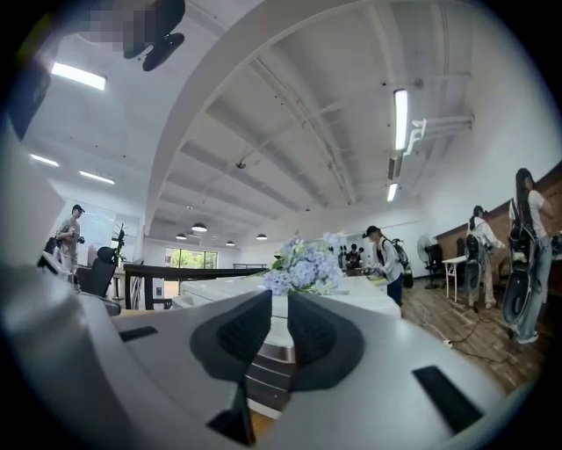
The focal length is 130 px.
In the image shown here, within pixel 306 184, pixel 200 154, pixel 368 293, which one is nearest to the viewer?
pixel 368 293

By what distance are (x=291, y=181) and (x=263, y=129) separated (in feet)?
7.201

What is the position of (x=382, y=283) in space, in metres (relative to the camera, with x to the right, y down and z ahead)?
(1.235, 0.717, 1.350)

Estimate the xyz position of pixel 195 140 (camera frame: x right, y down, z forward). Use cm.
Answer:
(-214.9, -209.4, 251.9)

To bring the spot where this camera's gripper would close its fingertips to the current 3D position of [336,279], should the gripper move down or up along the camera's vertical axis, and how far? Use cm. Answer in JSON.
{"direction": "down", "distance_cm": 4.2}

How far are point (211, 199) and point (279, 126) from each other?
4.206 metres

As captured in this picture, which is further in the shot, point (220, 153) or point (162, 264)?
point (162, 264)

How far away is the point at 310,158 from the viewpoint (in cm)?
325.9

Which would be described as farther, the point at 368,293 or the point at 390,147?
the point at 390,147

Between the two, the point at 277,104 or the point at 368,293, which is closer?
the point at 368,293

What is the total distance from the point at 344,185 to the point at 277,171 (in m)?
2.246

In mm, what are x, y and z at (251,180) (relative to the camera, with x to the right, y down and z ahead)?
(-1109, -1572, 4341)

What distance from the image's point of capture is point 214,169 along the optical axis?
3.385 metres

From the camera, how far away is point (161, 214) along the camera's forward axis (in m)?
5.202

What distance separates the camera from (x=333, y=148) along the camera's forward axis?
2.631 m

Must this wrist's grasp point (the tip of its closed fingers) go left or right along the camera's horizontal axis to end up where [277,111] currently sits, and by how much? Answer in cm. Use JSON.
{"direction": "left", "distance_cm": 10.1}

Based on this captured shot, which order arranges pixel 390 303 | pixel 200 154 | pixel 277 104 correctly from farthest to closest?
pixel 200 154 > pixel 277 104 > pixel 390 303

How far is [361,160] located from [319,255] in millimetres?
3884

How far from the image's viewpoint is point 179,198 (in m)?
4.821

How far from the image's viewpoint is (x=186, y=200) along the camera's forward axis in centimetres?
501.6

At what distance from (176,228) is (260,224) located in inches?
182.98

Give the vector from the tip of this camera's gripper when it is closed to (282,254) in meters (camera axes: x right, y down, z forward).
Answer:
(0.005, -0.005, 0.113)

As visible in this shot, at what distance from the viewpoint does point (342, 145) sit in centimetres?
264.6

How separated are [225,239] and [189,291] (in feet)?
22.791

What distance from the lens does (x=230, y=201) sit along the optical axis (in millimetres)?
5273

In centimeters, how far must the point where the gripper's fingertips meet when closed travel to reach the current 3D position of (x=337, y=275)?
16.0

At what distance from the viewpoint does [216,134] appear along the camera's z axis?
2456 mm
